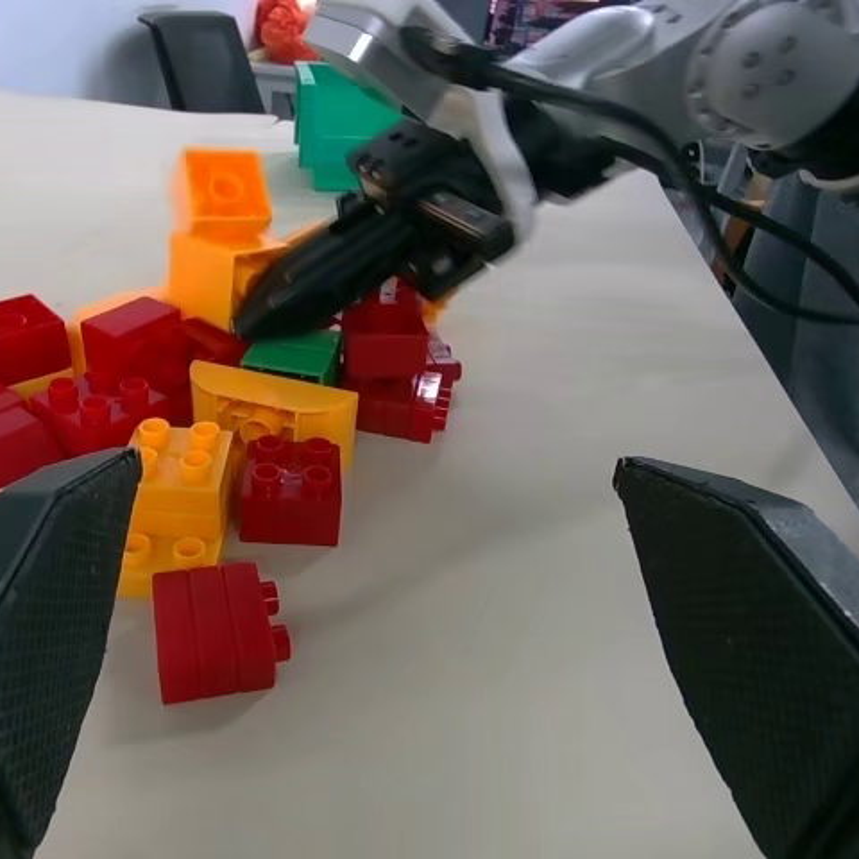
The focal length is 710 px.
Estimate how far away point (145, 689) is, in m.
0.156
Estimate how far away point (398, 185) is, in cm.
24.9
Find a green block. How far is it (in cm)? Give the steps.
Pixel: (296, 355)
Endpoints: (260, 342), (338, 358)
Apparent size = sqrt((338 - 260)^2 + (358 - 342)^2) = 80 px
Physical size ≈ 2.8 cm
Depth = focal length * physical size / apparent size = 710 * 2.8 / 80 = 24.8 cm
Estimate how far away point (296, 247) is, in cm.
25.0
